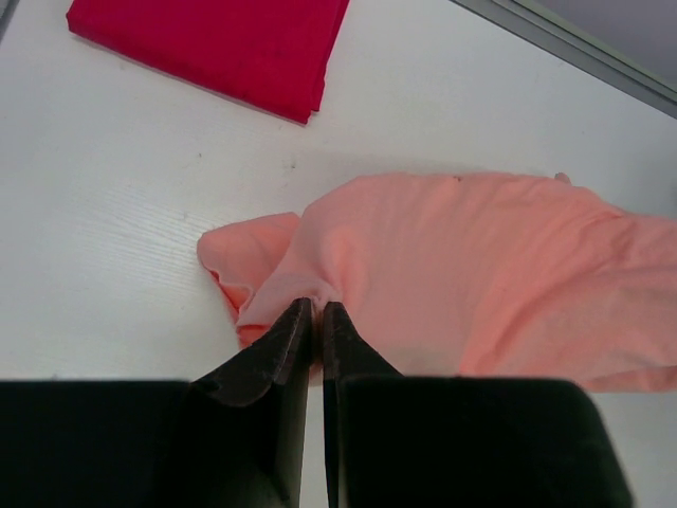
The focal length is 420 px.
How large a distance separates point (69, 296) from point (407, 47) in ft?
1.50

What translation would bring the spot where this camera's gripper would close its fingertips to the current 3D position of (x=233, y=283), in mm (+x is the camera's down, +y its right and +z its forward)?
(4, -89, 235)

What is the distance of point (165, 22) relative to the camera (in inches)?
15.50

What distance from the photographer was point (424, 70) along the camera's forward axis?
502 millimetres

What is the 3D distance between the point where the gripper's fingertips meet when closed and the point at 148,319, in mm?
293

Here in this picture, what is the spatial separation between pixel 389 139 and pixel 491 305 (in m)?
0.22

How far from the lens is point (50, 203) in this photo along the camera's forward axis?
37.2cm

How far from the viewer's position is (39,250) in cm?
36.6

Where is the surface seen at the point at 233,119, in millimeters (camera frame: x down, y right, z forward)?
(-147, -105, 429)

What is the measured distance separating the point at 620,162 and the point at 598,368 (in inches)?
13.74

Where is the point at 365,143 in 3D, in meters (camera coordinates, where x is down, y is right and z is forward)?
(-0.133, 0.035, 0.469)

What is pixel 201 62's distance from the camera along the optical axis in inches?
15.69

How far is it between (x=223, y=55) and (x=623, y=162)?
21.89 inches

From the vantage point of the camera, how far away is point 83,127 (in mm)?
386

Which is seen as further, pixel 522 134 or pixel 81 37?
pixel 522 134

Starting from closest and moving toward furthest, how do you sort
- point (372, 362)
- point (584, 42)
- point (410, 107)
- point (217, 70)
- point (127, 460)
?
point (127, 460), point (372, 362), point (217, 70), point (410, 107), point (584, 42)

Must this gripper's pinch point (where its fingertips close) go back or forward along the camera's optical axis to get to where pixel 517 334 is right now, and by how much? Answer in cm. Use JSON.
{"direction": "forward", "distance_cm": 24.2}

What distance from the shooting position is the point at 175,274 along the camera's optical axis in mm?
397

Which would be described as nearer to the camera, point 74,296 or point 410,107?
point 74,296

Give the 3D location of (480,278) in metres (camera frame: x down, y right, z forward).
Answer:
(0.017, 0.139, 0.391)

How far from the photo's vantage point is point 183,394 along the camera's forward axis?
3.4cm

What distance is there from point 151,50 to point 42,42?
9.9 cm

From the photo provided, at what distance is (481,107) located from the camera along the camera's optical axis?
521 mm

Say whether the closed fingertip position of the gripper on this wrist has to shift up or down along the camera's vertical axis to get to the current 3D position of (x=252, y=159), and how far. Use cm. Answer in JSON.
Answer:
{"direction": "up", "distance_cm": 12.2}

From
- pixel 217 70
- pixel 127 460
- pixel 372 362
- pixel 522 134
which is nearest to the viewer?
pixel 127 460

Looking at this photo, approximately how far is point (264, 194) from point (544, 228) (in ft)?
0.93

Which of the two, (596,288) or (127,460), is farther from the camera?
(596,288)
